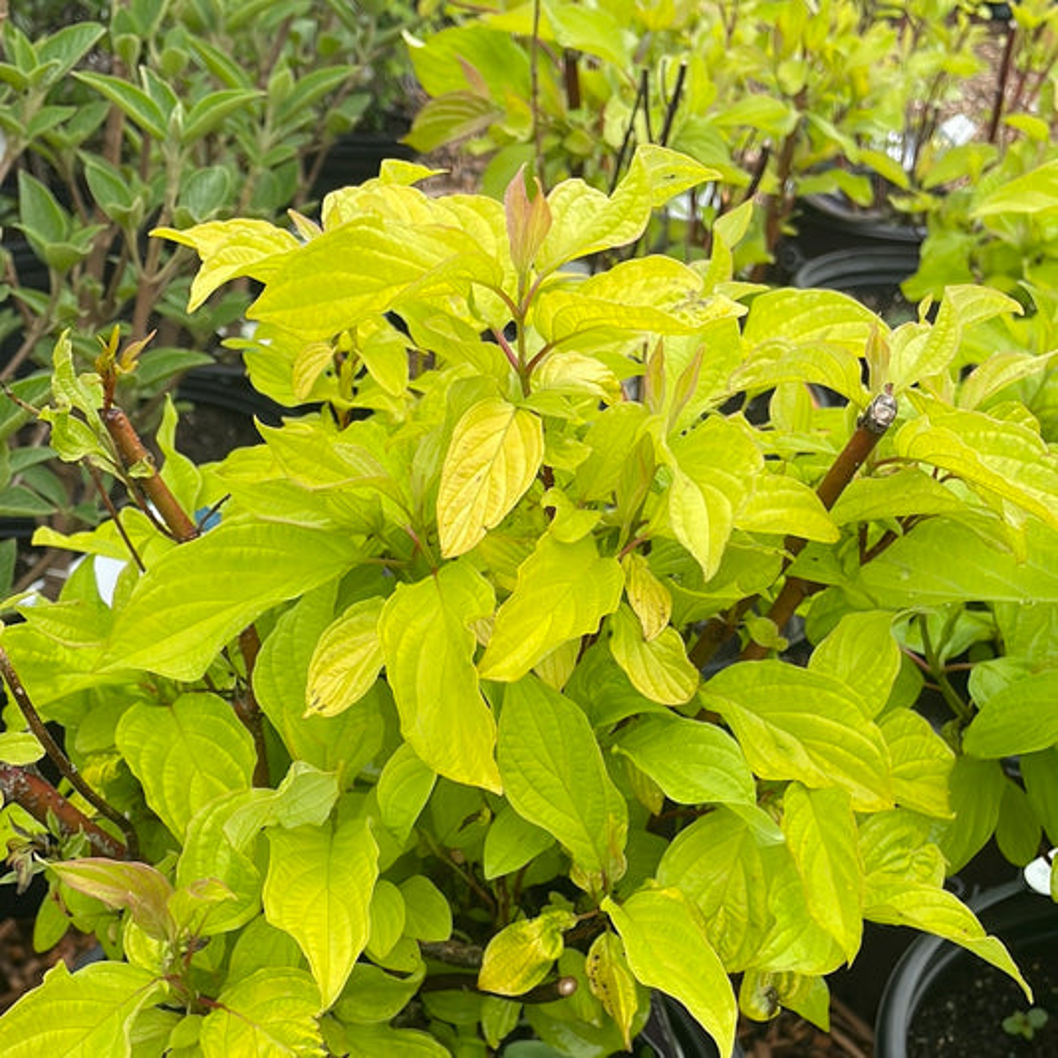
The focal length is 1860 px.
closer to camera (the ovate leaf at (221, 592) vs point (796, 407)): The ovate leaf at (221, 592)
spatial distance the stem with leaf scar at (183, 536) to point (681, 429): 9 inches
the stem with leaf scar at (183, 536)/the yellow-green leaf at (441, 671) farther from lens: The stem with leaf scar
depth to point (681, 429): 29 inches
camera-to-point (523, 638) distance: 27 inches
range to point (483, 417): 27 inches
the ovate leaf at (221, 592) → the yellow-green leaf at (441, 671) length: 4 inches
